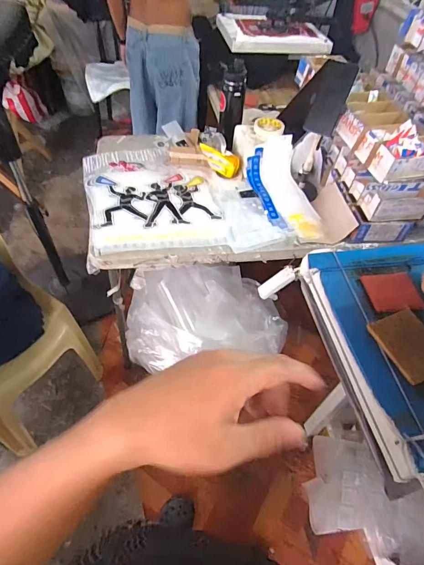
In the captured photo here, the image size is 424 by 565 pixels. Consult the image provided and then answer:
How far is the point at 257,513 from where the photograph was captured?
1257mm

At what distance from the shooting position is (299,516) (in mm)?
1235

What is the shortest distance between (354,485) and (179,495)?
613 mm

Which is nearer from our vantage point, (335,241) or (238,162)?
(335,241)

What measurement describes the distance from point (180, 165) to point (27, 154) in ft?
5.728

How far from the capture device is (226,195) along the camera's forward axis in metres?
1.124

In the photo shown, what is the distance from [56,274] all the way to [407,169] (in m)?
1.548

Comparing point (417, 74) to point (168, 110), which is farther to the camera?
point (168, 110)

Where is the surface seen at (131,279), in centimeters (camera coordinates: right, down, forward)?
(-41.3, -1.7, 182.3)

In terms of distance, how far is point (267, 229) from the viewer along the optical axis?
1.037 m

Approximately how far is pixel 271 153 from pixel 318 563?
1333 mm

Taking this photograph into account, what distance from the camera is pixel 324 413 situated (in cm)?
126.8

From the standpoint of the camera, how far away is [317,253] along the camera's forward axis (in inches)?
28.93

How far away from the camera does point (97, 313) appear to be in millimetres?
1719

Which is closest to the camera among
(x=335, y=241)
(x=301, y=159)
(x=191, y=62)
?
(x=335, y=241)

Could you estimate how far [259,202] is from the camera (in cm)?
110.7

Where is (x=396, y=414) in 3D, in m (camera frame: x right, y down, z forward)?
(0.270, 0.193, 0.523)

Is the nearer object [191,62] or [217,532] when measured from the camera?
[217,532]

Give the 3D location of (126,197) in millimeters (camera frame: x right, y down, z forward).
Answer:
(-258, -257, 1084)

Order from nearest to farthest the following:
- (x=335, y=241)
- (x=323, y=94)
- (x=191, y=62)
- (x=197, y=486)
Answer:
(x=323, y=94), (x=335, y=241), (x=197, y=486), (x=191, y=62)

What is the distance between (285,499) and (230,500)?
194 mm

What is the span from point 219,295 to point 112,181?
50.7cm

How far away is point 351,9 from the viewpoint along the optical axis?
1828mm
